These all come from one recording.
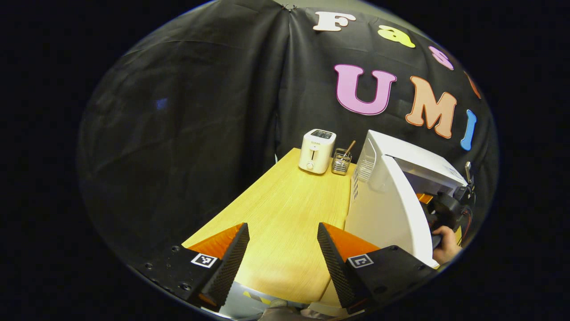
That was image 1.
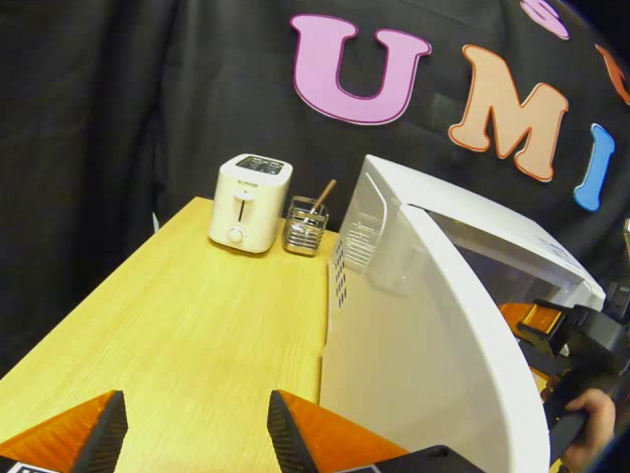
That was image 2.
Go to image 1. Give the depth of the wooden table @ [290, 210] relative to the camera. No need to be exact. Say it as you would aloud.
Sixteen inches.
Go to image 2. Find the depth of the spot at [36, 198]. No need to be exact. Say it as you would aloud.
Fourteen inches.
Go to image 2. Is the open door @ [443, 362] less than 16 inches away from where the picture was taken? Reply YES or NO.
YES.
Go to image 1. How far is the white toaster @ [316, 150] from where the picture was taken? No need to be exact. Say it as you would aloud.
Twenty-one inches.
